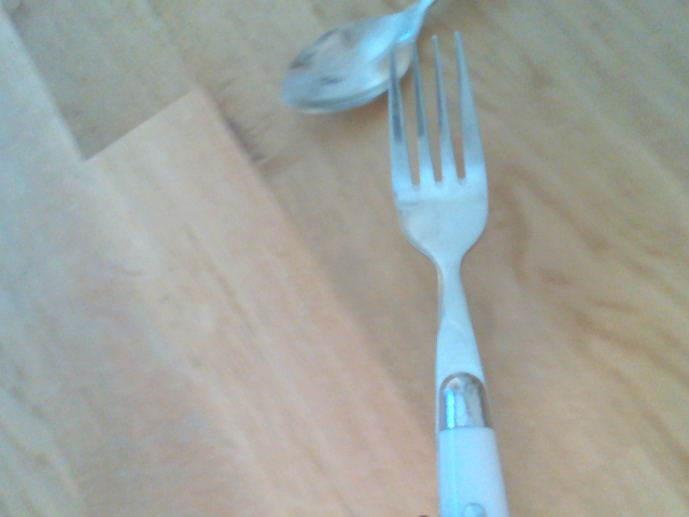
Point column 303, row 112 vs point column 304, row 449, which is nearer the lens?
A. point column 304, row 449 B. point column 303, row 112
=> A
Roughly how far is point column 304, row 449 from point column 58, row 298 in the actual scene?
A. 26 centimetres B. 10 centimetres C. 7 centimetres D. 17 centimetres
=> B
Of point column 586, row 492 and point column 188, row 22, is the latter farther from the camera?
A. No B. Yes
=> B
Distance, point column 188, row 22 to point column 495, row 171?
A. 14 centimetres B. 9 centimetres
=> A
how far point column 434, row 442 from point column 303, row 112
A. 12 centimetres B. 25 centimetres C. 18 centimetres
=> A
